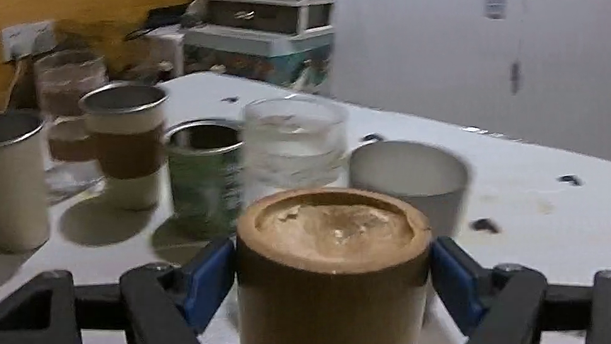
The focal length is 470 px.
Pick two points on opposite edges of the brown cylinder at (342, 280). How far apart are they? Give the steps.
True size ~ 4.7 cm
Edges: (238, 279), (426, 281)
Apparent size = sqrt((426 - 238)**2 + (281 - 279)**2) = 188 px
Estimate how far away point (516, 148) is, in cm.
59.2
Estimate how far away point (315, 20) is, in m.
1.271
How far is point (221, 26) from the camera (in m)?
1.295
